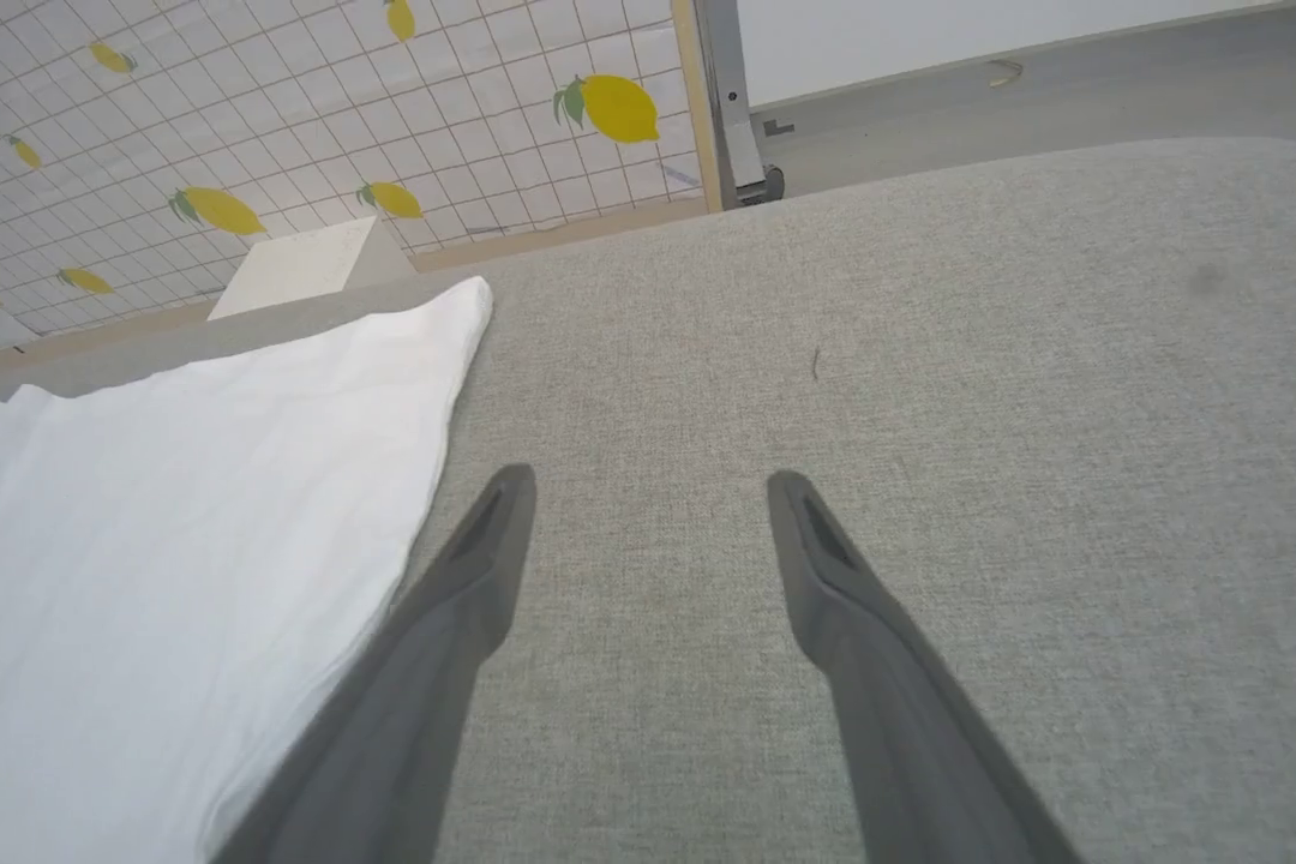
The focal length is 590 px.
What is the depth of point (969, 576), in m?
0.158
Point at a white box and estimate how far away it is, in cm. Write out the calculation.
Position in the image: (306, 265)
Opposite edges: (228, 284), (397, 244)
Size in the image = √((397 − 228)² + (284 − 244)²) = 174 px
Actual size ≈ 25.1 cm
Distance from the camera = focal length × actual size ÷ size in the image = 590 × 25.1 ÷ 174 = 85.1 cm
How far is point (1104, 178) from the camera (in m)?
0.248
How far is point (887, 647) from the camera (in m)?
0.075
